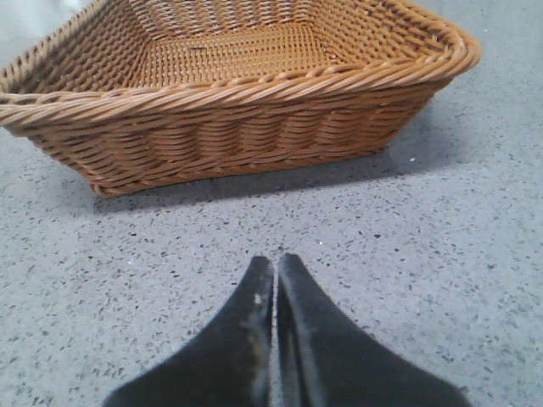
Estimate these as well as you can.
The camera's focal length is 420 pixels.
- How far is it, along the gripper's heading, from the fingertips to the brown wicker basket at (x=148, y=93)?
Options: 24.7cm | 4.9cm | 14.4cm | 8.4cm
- 8.4cm
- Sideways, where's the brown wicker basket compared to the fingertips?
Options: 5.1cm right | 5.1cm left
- 5.1cm left
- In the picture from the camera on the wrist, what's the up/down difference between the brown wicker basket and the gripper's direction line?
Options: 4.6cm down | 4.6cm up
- 4.6cm up
